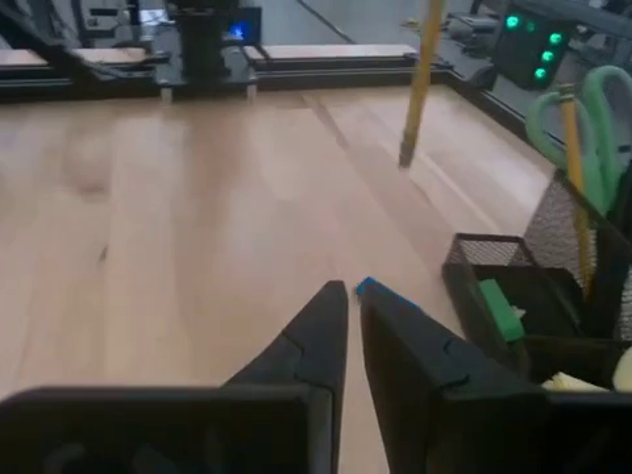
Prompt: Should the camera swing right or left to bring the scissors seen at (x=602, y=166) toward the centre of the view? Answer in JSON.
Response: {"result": "right"}

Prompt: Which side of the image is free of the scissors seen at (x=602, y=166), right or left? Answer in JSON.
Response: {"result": "left"}

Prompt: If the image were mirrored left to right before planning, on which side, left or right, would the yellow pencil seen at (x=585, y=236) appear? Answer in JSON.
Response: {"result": "left"}

